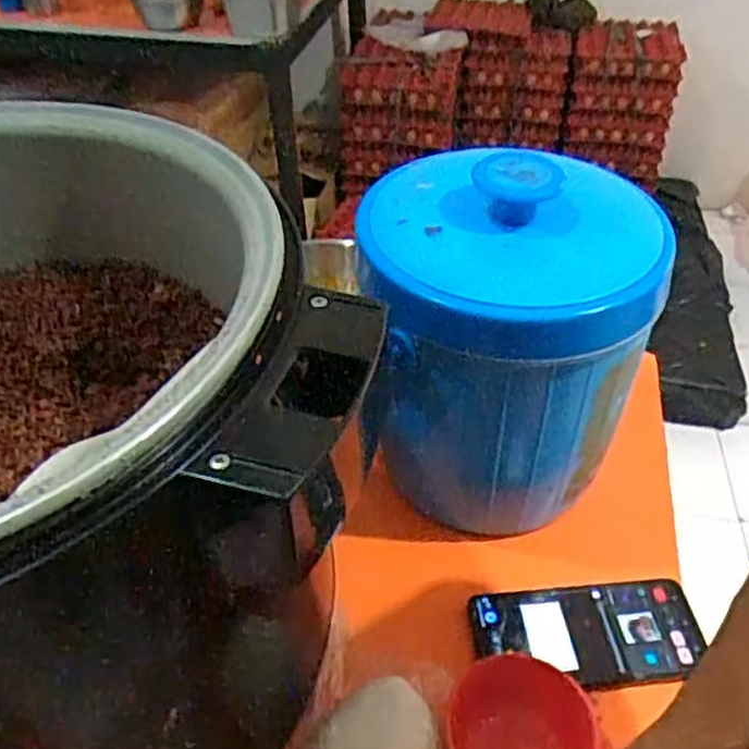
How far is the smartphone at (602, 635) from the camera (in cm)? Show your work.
Edges: (473, 650), (701, 630)
Real size parallel to the image plane: about 16.4 cm
Size in pixels = sqrt((701 - 473)^2 + (650 - 630)^2) = 229 px
Focal length: about 770 px
Distance = focal length * real size / size in pixels = 770 * 16.4 / 229 = 55.1 cm
